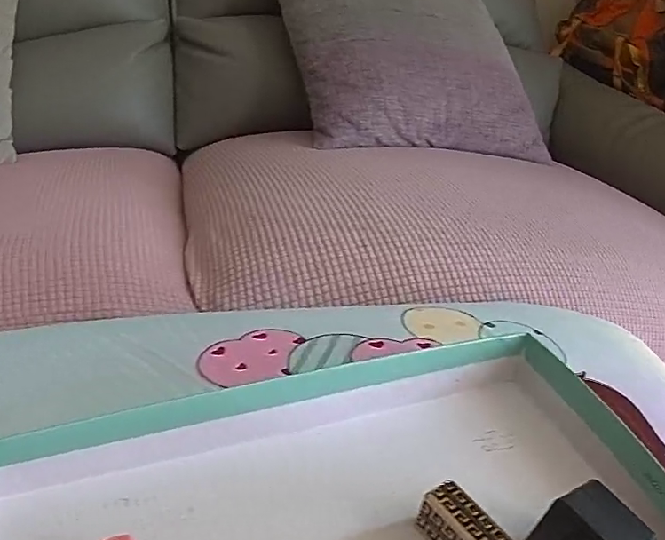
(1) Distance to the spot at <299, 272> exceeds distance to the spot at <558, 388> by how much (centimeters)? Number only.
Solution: 17
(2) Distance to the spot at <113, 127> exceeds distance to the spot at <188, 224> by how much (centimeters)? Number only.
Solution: 24
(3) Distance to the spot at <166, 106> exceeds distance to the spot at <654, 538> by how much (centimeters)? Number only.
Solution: 69
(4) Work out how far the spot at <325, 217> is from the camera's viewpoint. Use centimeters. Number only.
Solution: 50
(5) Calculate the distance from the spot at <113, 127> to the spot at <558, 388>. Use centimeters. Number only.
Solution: 76
